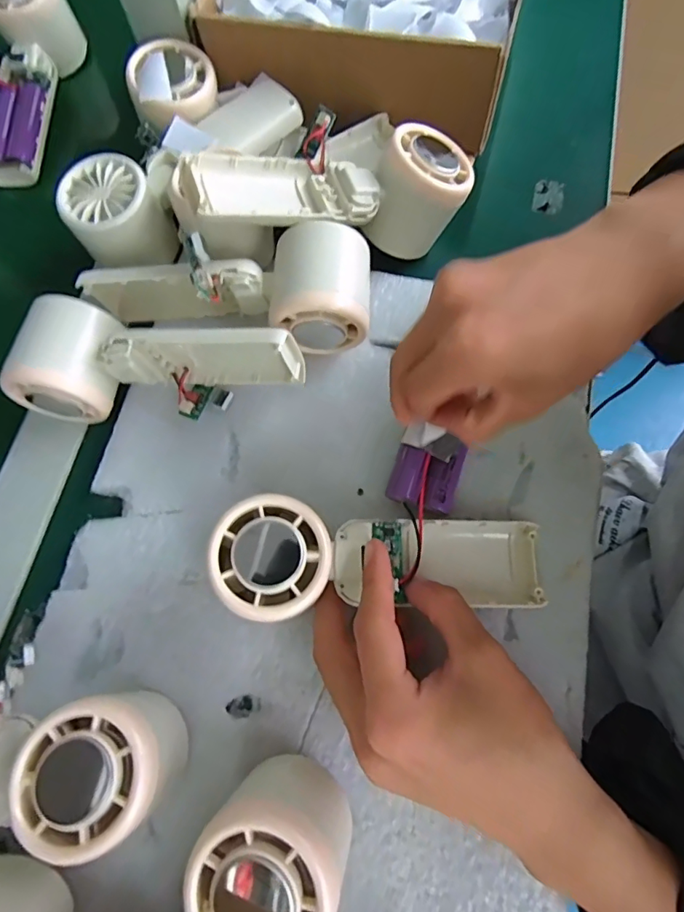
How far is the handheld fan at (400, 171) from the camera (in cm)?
29.0
